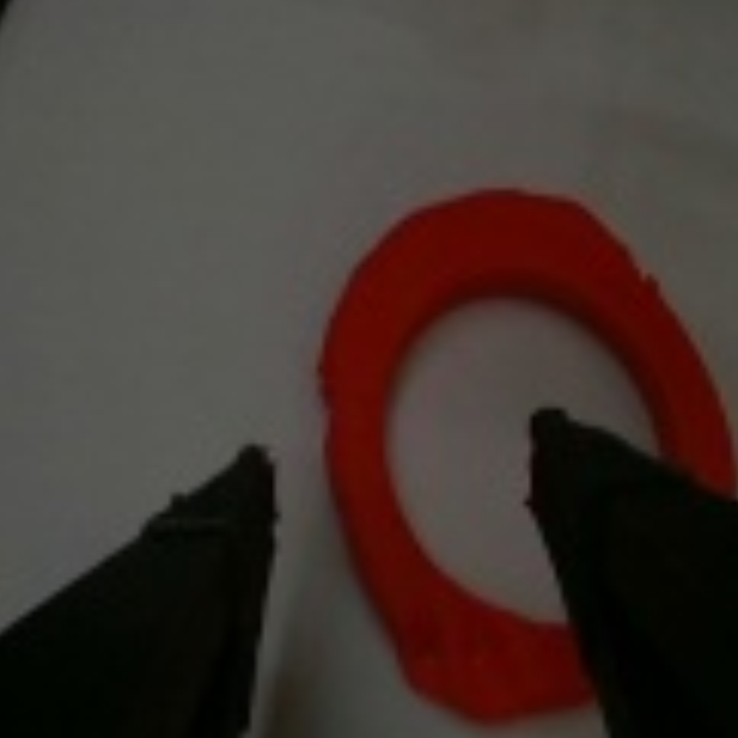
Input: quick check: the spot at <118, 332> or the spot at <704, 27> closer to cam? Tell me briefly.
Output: The spot at <118, 332>.
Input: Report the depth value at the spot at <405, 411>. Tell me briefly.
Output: The depth is 6.7in.
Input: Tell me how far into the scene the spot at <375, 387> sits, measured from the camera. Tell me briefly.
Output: Depth: 6.5in.
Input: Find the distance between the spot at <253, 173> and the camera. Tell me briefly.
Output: 7.4in.
